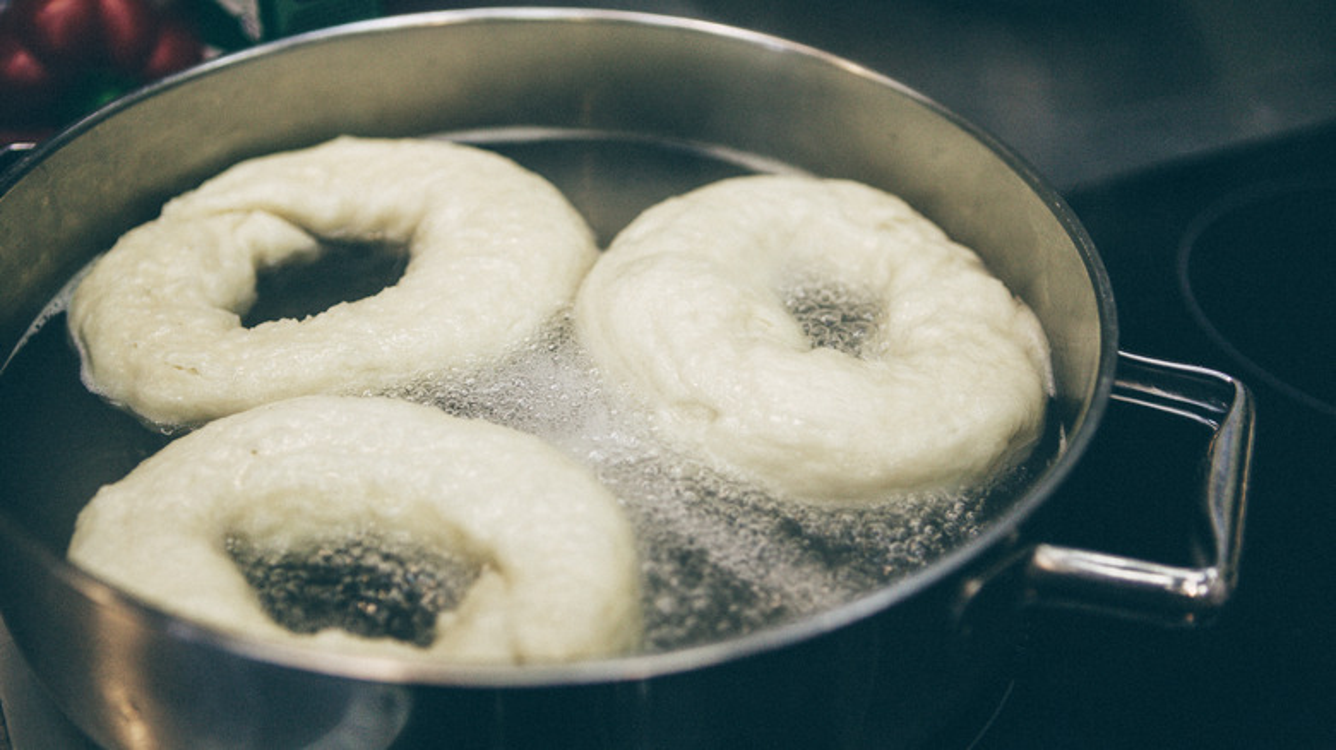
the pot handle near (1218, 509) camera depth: 10 inches.
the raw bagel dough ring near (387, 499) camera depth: 11 inches.
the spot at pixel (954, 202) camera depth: 15 inches.
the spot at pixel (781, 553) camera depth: 11 inches.
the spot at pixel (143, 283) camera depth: 13 inches.
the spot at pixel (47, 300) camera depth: 14 inches.
